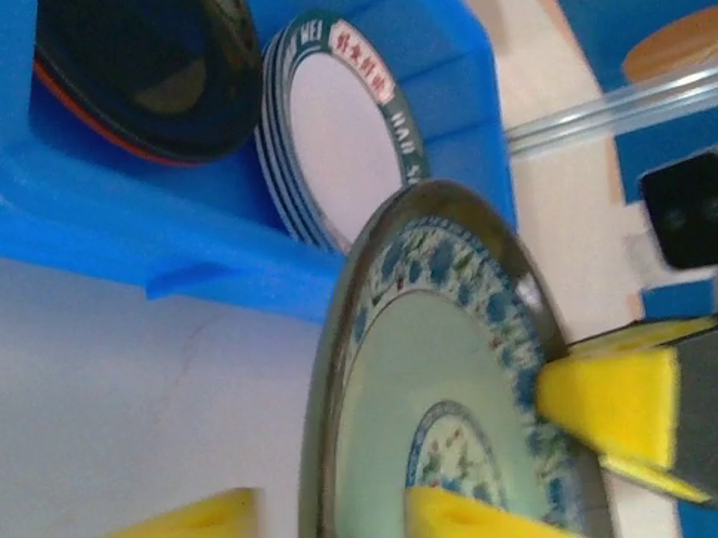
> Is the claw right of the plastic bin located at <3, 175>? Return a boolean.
True
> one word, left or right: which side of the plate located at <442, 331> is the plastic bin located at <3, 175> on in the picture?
left
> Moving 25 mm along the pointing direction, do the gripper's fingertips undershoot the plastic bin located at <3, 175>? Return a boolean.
True
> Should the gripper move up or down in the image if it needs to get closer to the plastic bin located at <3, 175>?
up
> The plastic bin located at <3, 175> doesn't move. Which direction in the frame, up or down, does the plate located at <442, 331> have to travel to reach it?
up
